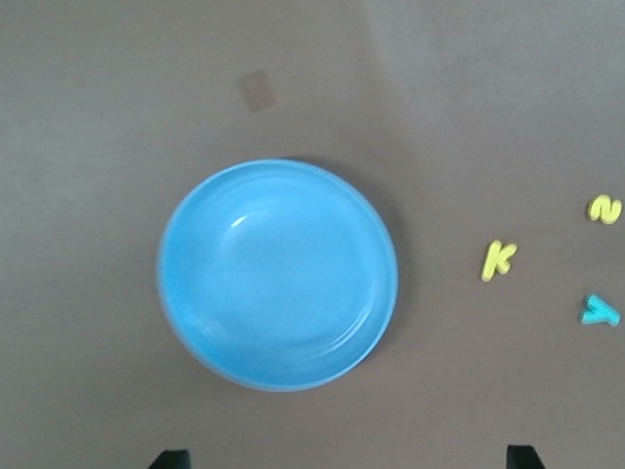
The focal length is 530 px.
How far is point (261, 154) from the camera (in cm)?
44.2
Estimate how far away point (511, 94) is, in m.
0.428
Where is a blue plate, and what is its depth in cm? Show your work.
Position in the image: (278, 277)
Edge pixels: (158, 275), (396, 275)
Size in the image = 396 - 158 = 238 px
Real size ~ 19.8 cm
Depth = focal length * real size / size in the image = 530 * 19.8 / 238 = 44.1 cm
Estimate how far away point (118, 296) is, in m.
0.474
